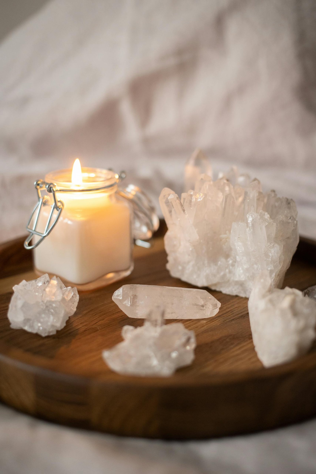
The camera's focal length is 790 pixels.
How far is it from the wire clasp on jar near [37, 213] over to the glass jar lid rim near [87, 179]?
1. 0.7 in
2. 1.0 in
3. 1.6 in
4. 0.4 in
3.
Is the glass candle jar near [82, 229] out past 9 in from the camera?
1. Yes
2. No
1.
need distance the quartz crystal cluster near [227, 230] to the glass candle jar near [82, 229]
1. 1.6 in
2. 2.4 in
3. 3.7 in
3.
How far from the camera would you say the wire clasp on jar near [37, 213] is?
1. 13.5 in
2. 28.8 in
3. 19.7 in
3.
